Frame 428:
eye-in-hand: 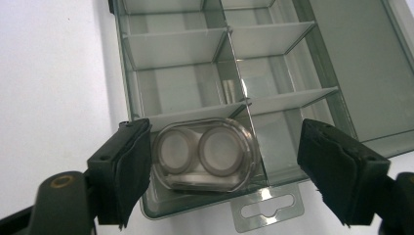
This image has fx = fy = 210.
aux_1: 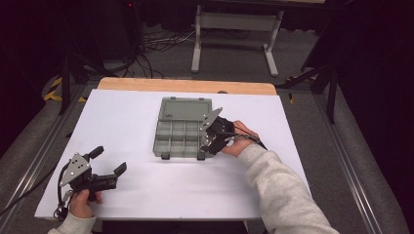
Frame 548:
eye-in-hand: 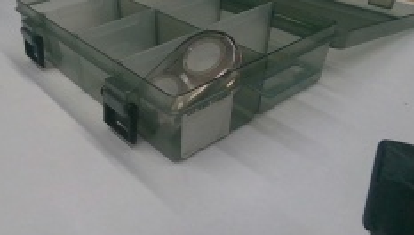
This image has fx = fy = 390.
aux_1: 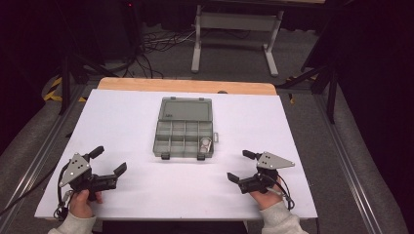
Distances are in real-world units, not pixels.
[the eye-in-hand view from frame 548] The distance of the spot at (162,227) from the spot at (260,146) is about three inches.
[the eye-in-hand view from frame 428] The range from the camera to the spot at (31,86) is six inches.
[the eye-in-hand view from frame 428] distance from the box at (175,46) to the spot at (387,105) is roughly seven inches
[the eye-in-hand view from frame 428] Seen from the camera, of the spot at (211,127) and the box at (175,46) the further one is the box at (175,46).
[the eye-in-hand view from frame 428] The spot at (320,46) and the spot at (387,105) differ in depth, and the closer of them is the spot at (320,46).
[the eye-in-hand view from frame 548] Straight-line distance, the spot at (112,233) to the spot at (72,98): five inches.
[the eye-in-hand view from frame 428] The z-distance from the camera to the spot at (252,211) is five inches.
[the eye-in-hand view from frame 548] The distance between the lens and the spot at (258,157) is eight inches.
